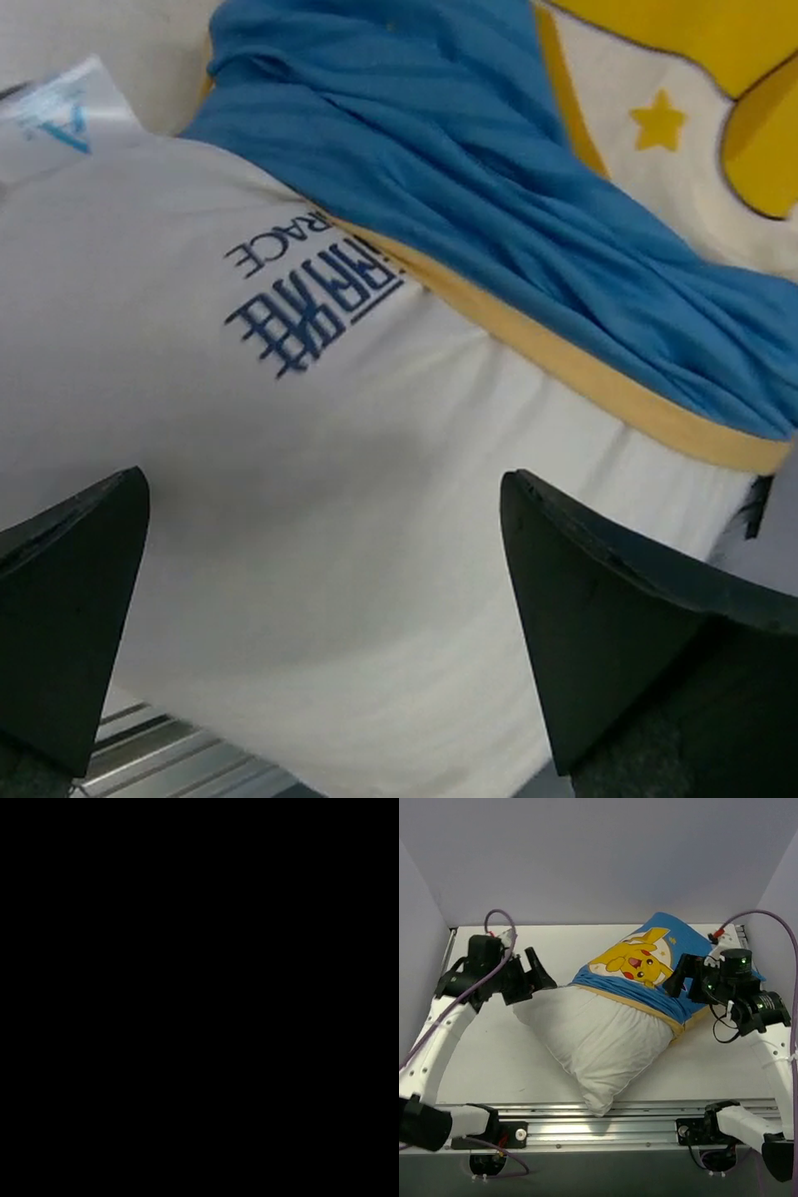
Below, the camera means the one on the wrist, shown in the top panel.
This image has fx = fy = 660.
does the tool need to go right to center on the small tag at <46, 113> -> no
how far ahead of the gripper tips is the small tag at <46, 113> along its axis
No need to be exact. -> 19 centimeters in the pointing direction.
